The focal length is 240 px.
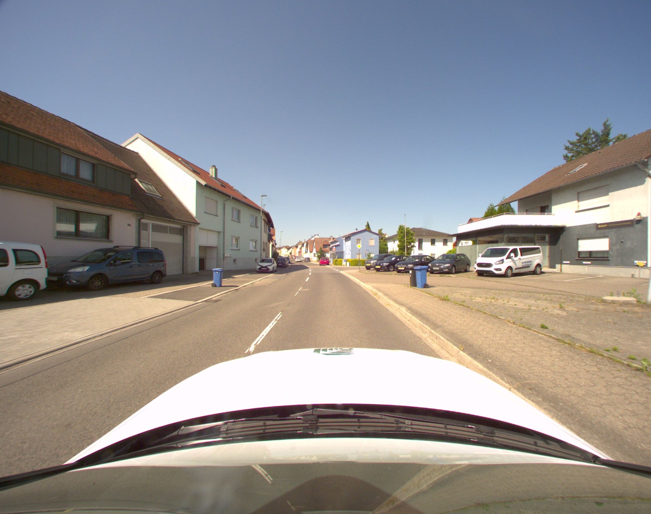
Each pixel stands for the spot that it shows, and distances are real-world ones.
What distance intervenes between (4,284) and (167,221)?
31.6 feet

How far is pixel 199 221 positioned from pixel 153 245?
14.4 ft

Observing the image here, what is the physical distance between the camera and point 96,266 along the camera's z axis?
981 cm

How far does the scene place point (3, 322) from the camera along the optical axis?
5442 millimetres

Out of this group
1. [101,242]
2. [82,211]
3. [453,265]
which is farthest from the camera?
[453,265]

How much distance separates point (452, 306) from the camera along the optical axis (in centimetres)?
652

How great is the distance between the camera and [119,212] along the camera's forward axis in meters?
12.9

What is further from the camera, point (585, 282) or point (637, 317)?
point (585, 282)

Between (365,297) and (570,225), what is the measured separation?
1907cm

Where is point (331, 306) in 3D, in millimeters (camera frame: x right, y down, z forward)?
(45, 1537, 7427)

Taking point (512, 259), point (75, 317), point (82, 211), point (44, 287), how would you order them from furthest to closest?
point (512, 259), point (82, 211), point (44, 287), point (75, 317)

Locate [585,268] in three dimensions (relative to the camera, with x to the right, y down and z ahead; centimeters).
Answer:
(1770, 90, 1691)

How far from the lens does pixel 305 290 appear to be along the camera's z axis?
37.1ft

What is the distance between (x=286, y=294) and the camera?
32.8ft

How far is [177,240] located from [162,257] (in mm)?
5079

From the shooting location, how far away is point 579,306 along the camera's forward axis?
5835 millimetres

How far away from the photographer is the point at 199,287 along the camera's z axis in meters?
12.1

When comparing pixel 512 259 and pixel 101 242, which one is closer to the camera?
pixel 101 242

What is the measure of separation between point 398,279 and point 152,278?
13.3 meters

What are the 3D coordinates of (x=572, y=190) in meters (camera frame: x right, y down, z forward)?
(17.73, -4.72, 17.79)

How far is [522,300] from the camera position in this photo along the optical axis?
23.2 ft

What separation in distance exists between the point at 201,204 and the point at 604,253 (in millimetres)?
28964
